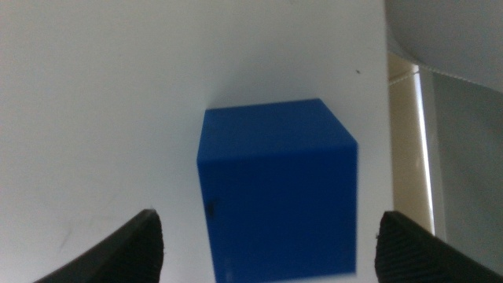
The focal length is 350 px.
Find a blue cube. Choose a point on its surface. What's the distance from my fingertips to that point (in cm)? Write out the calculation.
Where the fingertips would meet: pixel (268, 239), depth ≈ 11.9 cm
Blue cube: pixel (274, 185), depth ≈ 11.2 cm
Forward = object depth - fingertip depth = 11.2 - 11.9 = -0.7 cm
Right of the fingertips ≈ 0.2 cm
Down from the fingertips ≈ -1.9 cm
Total distance = √(forward² + right² + down²) = √((-0.7)² + 0.2² + (-1.9)²) = 2.0 cm
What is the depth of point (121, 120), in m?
0.16
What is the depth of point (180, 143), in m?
0.16
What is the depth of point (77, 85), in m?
0.15
